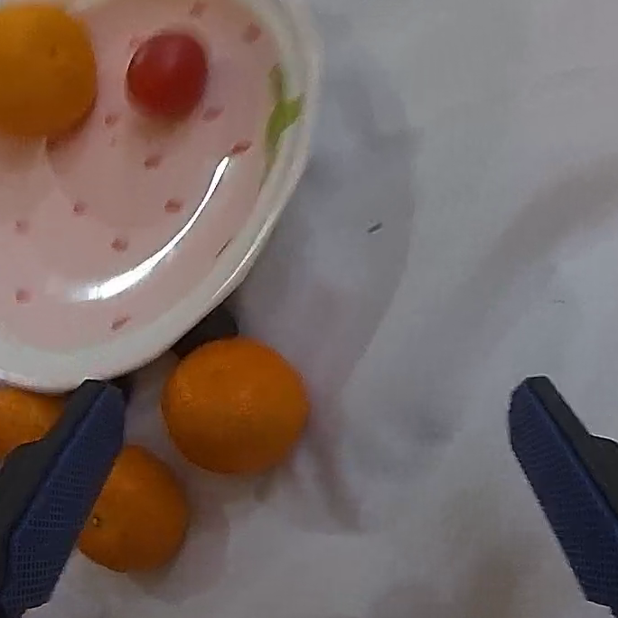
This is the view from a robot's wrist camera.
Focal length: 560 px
relative to the plate near [51, 359], is the mandarins left or right in the picture?
Options: right | left
right
Is the mandarins too wide for gripper fingers that max out at 6 centimetres?
Options: No | Yes
No
